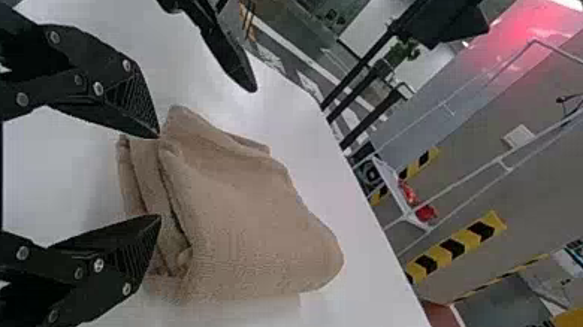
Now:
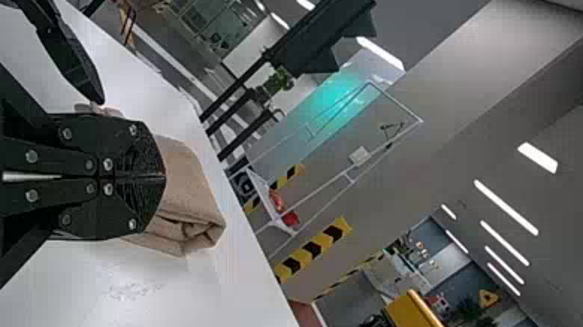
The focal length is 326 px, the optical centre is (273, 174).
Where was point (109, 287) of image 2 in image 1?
out of view
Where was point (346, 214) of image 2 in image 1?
[497, 208]
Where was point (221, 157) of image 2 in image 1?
[344, 146]
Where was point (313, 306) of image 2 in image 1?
[451, 309]
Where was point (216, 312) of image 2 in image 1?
out of view
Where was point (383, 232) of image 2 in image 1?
[551, 232]
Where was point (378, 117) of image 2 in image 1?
[549, 84]
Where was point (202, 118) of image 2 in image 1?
[323, 106]
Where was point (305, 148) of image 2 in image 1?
[442, 130]
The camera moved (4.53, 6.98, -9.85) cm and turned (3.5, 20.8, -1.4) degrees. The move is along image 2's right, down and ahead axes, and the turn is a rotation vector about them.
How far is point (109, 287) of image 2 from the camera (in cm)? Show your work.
In image 1: out of view, so can't triangulate
Depth ≈ 29.8 cm
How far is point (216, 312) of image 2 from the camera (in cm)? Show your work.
In image 1: out of view, so can't triangulate
Depth ≈ 40.1 cm
